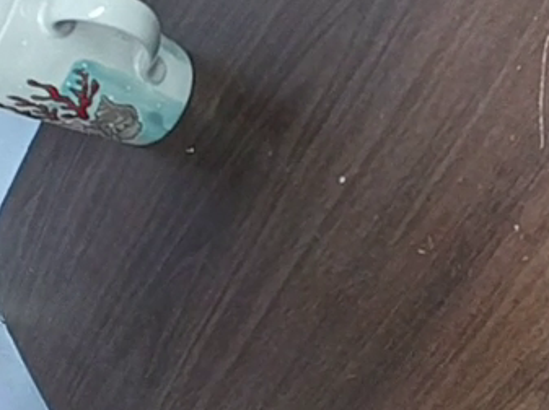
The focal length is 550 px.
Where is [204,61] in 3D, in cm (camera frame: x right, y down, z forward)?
(-4.7, -9.4, 34.9)

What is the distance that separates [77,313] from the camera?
37.8cm

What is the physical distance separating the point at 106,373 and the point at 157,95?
185 millimetres

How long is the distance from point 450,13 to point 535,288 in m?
0.142

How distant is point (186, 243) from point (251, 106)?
0.294 ft

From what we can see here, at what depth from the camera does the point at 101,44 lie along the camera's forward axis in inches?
10.95

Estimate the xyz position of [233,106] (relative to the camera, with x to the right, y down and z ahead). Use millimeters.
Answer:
(-25, -59, 325)

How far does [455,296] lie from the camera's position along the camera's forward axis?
22.8 cm

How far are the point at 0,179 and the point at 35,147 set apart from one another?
0.163ft

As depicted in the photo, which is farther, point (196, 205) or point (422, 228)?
point (196, 205)

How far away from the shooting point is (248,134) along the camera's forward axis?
1.030 ft

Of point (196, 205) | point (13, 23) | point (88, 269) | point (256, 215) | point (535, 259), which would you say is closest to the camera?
point (535, 259)

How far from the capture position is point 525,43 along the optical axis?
229 mm

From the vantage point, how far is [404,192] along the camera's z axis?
25.2cm

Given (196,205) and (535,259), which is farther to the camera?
(196,205)

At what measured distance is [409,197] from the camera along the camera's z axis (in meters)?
0.250

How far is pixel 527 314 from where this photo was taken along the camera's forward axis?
0.209 m

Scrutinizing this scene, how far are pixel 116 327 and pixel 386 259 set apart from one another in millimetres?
195

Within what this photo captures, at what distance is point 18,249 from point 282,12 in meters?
0.301

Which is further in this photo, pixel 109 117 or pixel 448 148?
pixel 109 117

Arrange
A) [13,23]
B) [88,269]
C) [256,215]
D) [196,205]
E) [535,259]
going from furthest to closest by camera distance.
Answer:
1. [88,269]
2. [196,205]
3. [256,215]
4. [13,23]
5. [535,259]

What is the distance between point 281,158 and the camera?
297 millimetres

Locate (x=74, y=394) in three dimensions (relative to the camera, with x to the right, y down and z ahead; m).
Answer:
(-0.148, 0.137, 0.367)
